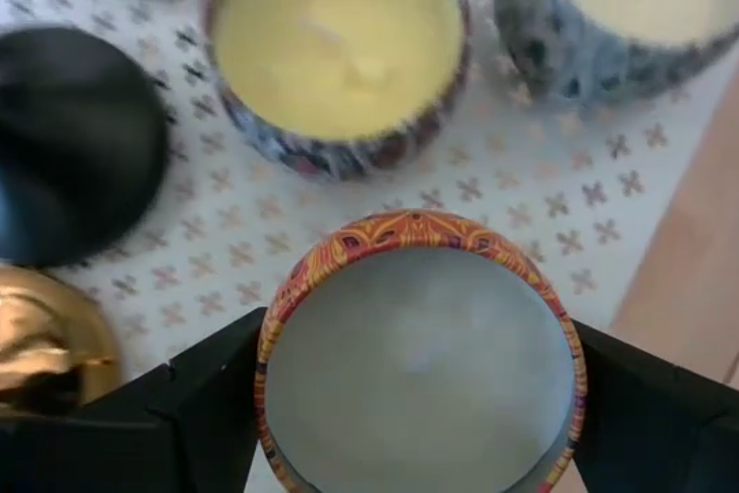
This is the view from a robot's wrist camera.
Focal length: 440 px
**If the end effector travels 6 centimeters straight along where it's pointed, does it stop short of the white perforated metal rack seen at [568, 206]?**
Nope

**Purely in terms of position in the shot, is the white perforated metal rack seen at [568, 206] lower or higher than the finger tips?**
The white perforated metal rack seen at [568, 206] is higher in the shot.

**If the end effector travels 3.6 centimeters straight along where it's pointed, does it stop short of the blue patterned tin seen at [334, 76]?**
Nope

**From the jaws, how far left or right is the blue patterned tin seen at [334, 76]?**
Around 1.8 centimeters to the left.

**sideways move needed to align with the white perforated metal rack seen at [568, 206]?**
Probably 4.7 centimeters to the right.

